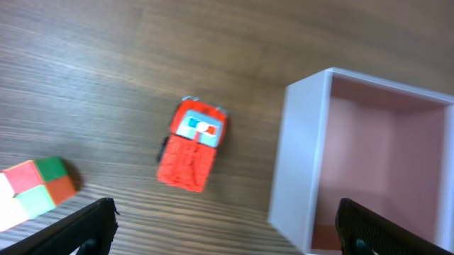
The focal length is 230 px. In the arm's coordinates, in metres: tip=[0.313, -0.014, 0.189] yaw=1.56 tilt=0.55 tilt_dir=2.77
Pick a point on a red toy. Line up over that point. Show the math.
Red toy: pixel (186, 155)
Spot straight below the gripper: (196, 169)
Offset right in the picture ≈ -0.010 m
Offset up in the picture ≈ 0.014 m
Picture right, in the arm's axes = (cos(yaw), sin(yaw)) = (cos(1.56), sin(1.56)) = (0.011, 1.000)
Picture up, in the arm's axes = (-sin(yaw), cos(yaw)) = (-1.000, 0.011)
Move = offset right * picture right + offset up * picture up = -0.010 * (0.011, 1.000) + 0.014 * (-1.000, 0.011) = (-0.014, -0.010) m
Goal = tip + move = (0.313, -0.014) + (-0.014, -0.010) = (0.299, -0.024) m
Distance to move = sqrt((-0.014)^2 + (-0.010)^2) = 0.017 m
Lined up already (within 0.02 m)? 0.017 < 0.02, so yes
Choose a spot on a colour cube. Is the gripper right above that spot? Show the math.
Colour cube: pixel (37, 187)
Spot straight below the gripper: (196, 169)
Offset right in the picture ≈ -0.147 m
Offset up in the picture ≈ -0.017 m
Picture right, in the arm's axes = (cos(yaw), sin(yaw)) = (cos(1.56), sin(1.56)) = (0.011, 1.000)
Picture up, in the arm's axes = (-sin(yaw), cos(yaw)) = (-1.000, 0.011)
Move = offset right * picture right + offset up * picture up = -0.147 * (0.011, 1.000) + (-0.017) * (-1.000, 0.011) = (0.015, -0.147) m
Goal = tip + move = (0.313, -0.014) + (0.015, -0.147) = (0.328, -0.161) m
Distance to move = sqrt(0.015^2 + (-0.147)^2) = 0.148 m
Lined up (within 0.02 m)? 0.148 >= 0.02, so no
